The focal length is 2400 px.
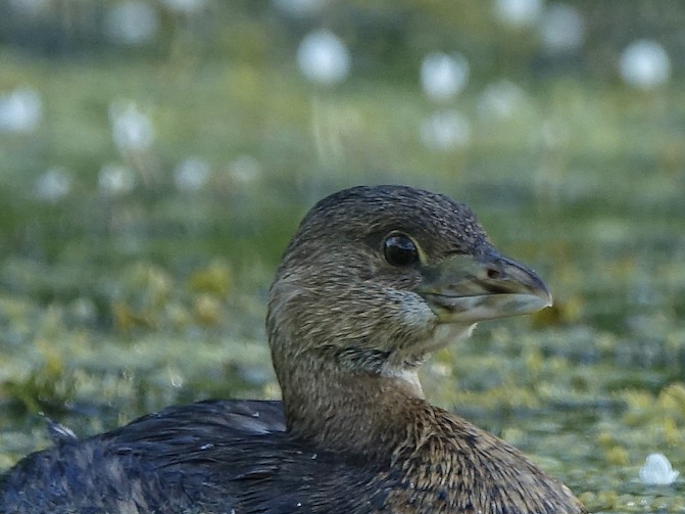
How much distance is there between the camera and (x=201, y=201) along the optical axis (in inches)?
538

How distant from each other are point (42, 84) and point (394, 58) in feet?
9.37

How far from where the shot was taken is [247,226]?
1297 cm

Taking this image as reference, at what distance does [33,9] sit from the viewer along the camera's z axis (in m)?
18.9

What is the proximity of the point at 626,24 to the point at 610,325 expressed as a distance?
836 cm

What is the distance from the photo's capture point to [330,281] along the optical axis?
25.1ft

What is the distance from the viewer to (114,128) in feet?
46.5

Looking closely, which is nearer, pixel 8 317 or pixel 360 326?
pixel 360 326

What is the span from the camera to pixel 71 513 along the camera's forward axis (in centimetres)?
745

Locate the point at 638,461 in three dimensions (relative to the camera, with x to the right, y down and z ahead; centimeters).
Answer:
(104, 72, 838)

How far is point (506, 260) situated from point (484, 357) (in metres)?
2.65

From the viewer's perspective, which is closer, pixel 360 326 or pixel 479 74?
pixel 360 326

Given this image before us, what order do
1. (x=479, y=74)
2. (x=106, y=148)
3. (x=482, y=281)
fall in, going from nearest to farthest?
1. (x=482, y=281)
2. (x=106, y=148)
3. (x=479, y=74)

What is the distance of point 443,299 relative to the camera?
297 inches

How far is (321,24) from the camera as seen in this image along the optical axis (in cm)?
1867

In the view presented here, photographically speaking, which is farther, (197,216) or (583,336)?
(197,216)

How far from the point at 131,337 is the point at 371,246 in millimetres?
2904

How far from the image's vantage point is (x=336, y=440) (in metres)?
7.56

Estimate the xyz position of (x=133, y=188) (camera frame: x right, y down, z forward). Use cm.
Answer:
(-122, -40, 1399)

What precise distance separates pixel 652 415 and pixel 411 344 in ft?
5.24

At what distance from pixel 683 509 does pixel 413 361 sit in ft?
3.27

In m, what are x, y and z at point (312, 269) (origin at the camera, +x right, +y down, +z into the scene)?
(-0.09, 0.04, 7.68)

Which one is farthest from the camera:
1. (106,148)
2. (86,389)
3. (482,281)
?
(106,148)
